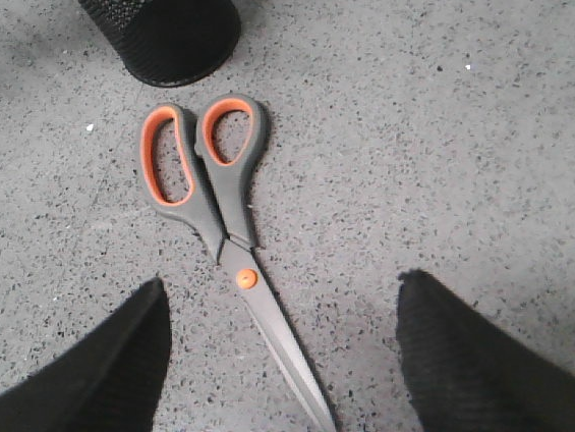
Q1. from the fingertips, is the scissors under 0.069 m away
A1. No.

